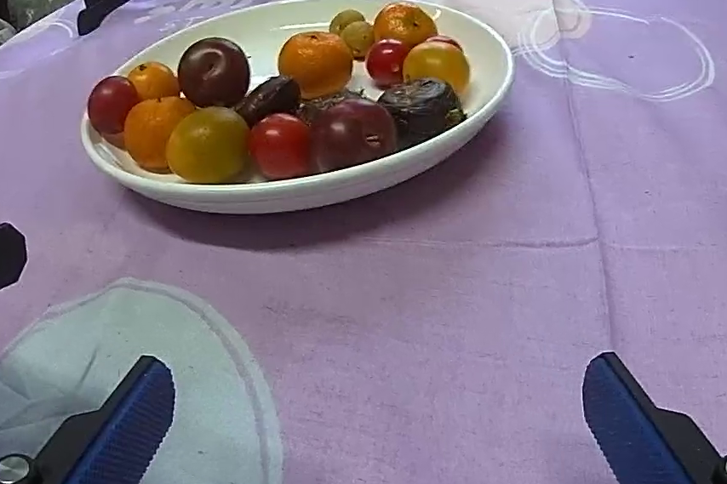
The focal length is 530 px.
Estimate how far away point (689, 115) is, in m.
0.27
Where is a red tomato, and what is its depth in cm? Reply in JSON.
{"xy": [280, 143], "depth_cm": 23.4}
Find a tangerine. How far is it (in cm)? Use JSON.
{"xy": [152, 120], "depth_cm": 24.9}
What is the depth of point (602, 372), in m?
0.10
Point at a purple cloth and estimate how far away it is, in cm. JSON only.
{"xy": [682, 192], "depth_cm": 22.6}
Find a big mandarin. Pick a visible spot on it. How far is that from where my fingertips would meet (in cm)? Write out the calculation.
Where the fingertips would meet: at (384, 358), depth ~ 12.9 cm
Big mandarin: at (317, 58), depth ~ 29.2 cm
Forward = object depth - fingertip depth = 29.2 - 12.9 = 16.3 cm
Right of the fingertips ~ -3.7 cm
Down from the fingertips ~ -12.6 cm
Distance = sqrt(forward**2 + right**2 + down**2) = sqrt(16.3**2 + (-3.7)**2 + (-12.6)**2) = 20.9 cm
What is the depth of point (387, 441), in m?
0.16
